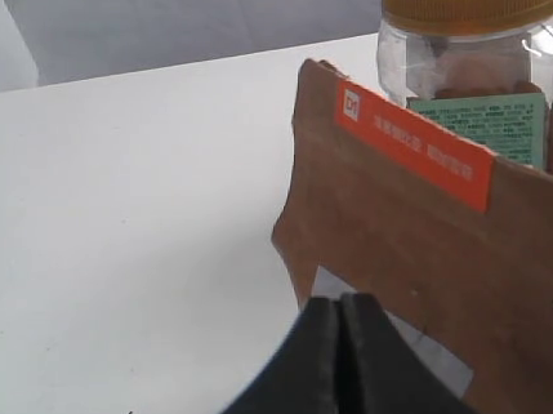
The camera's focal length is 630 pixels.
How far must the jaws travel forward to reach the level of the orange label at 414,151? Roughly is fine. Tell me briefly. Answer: Close to 6 cm.
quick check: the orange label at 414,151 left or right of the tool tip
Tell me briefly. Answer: Hmm, right.
